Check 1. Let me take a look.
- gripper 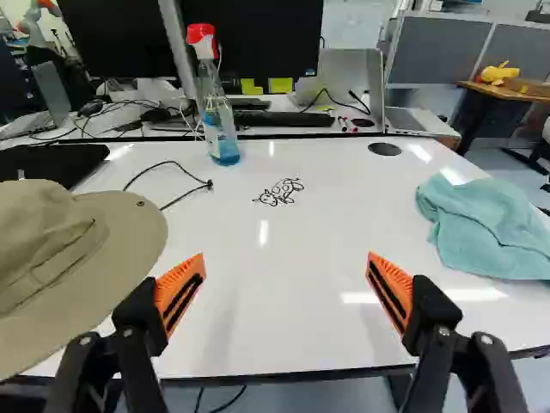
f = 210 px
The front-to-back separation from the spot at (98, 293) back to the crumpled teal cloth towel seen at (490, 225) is 3 inches.
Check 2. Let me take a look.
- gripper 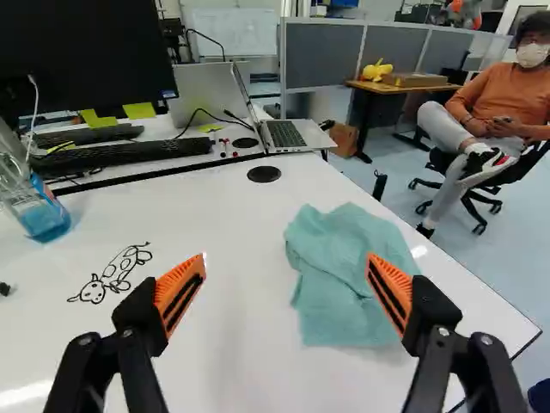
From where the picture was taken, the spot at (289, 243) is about 13 inches away.
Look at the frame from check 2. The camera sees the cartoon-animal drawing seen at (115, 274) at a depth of 12 inches.
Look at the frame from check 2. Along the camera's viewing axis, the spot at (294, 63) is 79 inches out.
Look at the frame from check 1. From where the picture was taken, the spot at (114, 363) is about 4 inches away.
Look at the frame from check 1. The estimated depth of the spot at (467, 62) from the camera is 73 inches.
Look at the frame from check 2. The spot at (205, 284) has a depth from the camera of 12 inches.
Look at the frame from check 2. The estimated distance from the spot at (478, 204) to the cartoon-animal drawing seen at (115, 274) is 95 inches.
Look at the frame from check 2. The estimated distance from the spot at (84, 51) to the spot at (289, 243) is 24 inches.
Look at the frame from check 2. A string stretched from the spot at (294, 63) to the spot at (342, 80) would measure 23 inches.
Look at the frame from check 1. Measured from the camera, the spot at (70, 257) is 9 inches away.
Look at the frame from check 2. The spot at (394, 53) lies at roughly 86 inches from the camera.
